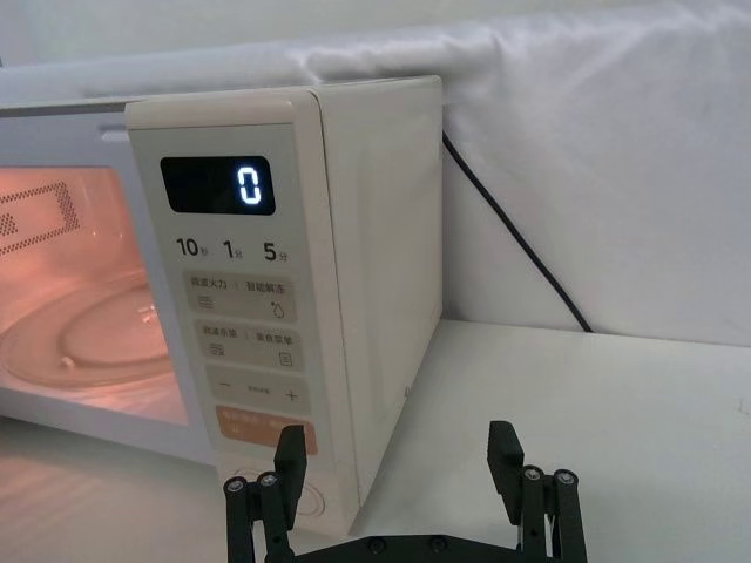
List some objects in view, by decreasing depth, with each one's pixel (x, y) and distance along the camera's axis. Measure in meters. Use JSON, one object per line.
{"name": "white cloth", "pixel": [617, 142], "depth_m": 0.397}
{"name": "white microwave oven", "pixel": [200, 277], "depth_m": 0.215}

